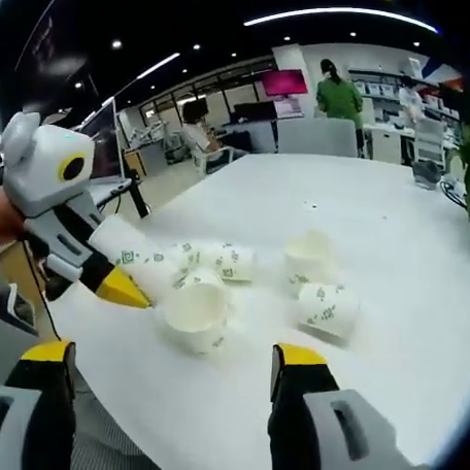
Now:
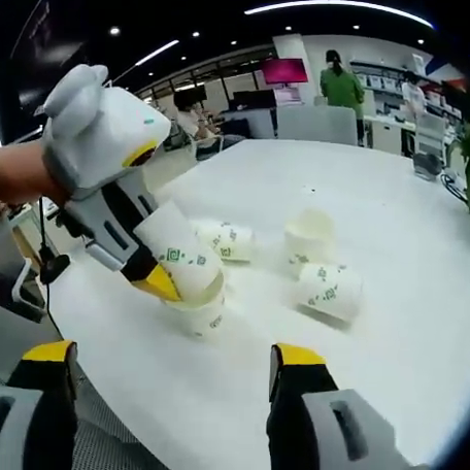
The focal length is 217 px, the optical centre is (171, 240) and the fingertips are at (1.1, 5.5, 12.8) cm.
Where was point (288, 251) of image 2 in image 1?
[288, 271]
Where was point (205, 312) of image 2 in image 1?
[207, 333]
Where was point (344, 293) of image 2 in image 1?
[343, 311]
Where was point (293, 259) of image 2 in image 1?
[293, 279]
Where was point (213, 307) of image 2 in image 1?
[216, 328]
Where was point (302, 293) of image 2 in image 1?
[302, 312]
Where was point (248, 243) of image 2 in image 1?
[250, 263]
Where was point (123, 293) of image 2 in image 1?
[117, 310]
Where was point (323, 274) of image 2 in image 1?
[321, 295]
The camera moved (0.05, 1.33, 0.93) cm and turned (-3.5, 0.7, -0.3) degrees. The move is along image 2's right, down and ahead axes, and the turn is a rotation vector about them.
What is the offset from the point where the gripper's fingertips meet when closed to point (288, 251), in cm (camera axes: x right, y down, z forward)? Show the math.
In image 1: (288, 271)
Lens distortion: too large to triangulate
Depth by eye ≈ 27.5 cm
Right of the camera ≈ 16.4 cm
Down from the camera ≈ 1.6 cm
From the fingertips = (right, down, depth) - fingertips = (16.4, 1.6, 27.5) - (1.1, 5.5, 12.8) = (15.3, -3.9, 14.7) cm
Would the fingertips close on that exact spot? no
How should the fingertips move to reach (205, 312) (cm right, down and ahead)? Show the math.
In image 1: (207, 333)
Lens distortion: small
Corrected for the turn = (207, 333) rotated by (3.5, -0.7, 0.3) degrees = (203, 318)
Shift in y = 318 - 312 = 6 px, too small to triangulate
Depth by eye ≈ 21.4 cm
Right of the camera ≈ 3.5 cm
Down from the camera ≈ 7.5 cm
From the fingertips = (right, down, depth) - fingertips = (3.5, 7.5, 21.4) - (1.1, 5.5, 12.8) = (2.4, 2.0, 8.6) cm
Would the fingertips close on that exact spot? no
